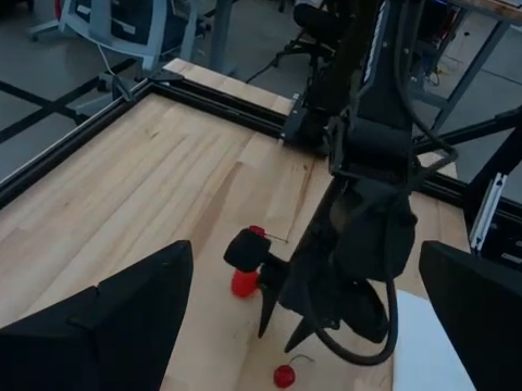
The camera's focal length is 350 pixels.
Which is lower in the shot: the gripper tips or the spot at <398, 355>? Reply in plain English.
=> The spot at <398, 355> is lower in the shot.
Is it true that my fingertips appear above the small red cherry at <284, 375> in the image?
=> Yes.
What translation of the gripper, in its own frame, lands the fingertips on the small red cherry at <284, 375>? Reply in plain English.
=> 0 mm to the left, 281 mm down and 220 mm forward in the hand's frame.
